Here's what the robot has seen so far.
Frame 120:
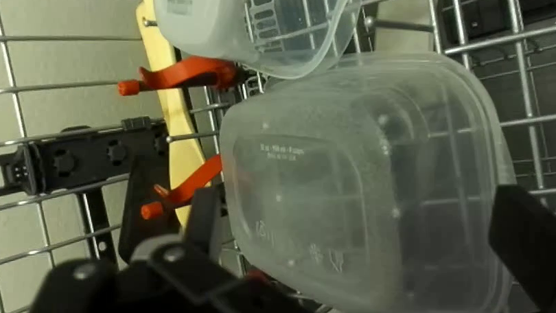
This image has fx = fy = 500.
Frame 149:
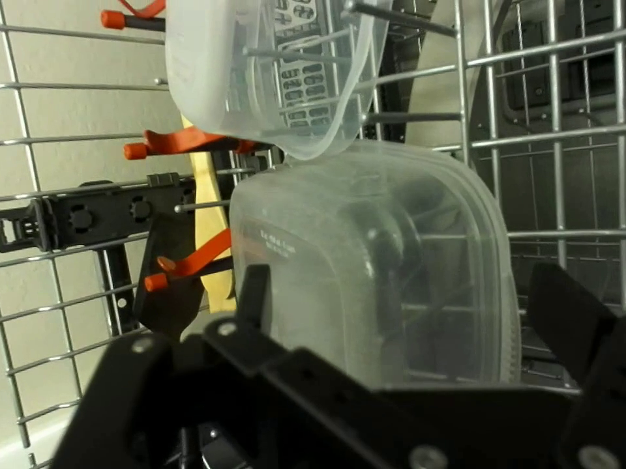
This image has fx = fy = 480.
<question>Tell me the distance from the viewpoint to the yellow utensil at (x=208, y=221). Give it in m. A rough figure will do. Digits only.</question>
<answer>0.41</answer>
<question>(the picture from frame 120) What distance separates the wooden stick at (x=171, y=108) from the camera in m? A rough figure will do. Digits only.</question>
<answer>0.46</answer>
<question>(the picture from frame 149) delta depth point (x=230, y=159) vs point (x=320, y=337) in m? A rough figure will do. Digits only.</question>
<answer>0.18</answer>
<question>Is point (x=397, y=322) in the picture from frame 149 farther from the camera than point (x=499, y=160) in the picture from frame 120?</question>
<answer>no</answer>
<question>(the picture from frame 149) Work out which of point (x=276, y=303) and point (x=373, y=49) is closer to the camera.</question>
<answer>point (x=373, y=49)</answer>
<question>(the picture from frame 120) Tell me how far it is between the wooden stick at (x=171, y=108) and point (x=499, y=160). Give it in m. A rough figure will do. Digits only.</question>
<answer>0.30</answer>
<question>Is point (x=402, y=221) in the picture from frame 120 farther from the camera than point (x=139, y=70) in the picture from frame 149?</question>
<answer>no</answer>
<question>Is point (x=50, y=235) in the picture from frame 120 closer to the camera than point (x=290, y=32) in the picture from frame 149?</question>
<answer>no</answer>
